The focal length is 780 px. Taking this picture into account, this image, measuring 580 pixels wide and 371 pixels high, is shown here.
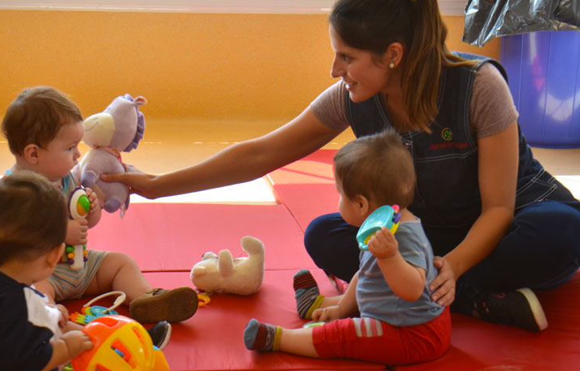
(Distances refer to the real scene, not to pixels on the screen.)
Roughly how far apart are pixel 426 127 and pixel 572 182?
69.8 inches

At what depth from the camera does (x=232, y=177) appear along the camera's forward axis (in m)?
2.32

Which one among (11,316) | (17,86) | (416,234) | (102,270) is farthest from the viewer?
(17,86)

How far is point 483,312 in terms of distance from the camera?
2.07m

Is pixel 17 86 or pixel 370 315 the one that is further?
pixel 17 86

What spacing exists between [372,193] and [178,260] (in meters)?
0.85

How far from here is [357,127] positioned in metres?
2.16

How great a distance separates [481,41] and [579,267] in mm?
1953

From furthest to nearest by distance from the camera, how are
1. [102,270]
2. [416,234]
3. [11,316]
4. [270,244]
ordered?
[270,244] → [102,270] → [416,234] → [11,316]

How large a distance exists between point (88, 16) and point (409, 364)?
10.00 ft

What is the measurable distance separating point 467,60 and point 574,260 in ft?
1.94

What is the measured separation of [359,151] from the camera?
1.79 meters

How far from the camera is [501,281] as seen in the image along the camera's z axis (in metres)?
2.07

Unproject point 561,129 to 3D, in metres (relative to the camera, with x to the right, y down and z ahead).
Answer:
(1.39, -0.29, 4.06)

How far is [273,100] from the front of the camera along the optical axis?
4.53 m

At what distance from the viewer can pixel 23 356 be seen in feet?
4.63

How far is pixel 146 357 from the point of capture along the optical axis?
62.0 inches

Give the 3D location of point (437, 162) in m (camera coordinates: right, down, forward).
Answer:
(0.38, -0.06, 2.04)

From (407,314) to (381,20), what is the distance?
2.28 feet

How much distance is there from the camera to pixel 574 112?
4.03m

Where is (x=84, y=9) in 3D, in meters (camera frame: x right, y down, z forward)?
(-1.11, -0.94, 4.21)

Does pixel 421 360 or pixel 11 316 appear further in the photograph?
pixel 421 360

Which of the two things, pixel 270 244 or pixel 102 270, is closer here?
pixel 102 270
